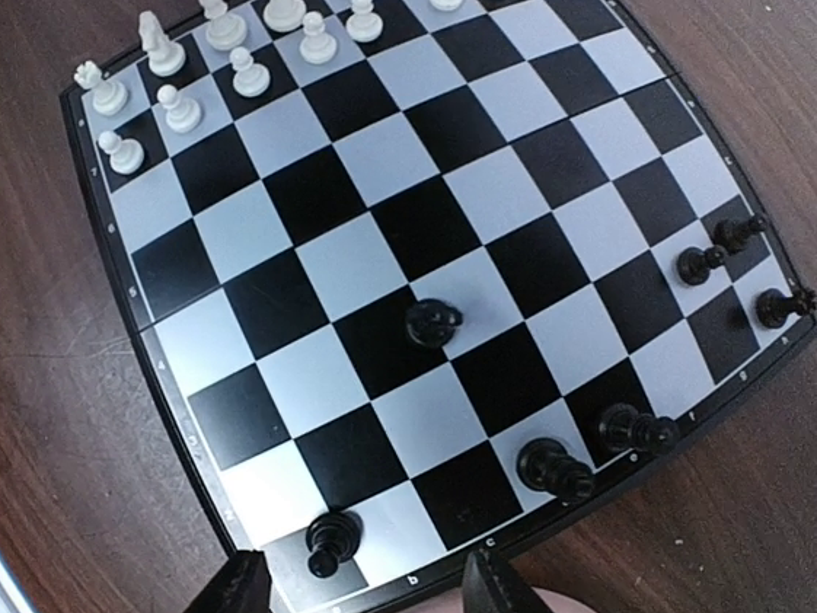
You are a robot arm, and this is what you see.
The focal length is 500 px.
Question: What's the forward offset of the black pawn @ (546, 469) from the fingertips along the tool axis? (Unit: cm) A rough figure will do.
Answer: About 5cm.

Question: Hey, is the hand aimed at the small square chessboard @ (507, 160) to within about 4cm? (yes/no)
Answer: No.

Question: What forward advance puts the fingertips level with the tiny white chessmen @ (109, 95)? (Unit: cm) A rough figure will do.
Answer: About 15cm.

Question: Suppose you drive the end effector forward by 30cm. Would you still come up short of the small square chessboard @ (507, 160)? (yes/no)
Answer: No.

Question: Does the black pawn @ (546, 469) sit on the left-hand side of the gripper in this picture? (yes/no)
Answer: No.

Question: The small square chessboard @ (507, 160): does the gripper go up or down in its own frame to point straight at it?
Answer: Up.

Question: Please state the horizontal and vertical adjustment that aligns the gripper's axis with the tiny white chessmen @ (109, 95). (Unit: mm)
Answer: Left by 117mm, up by 102mm.

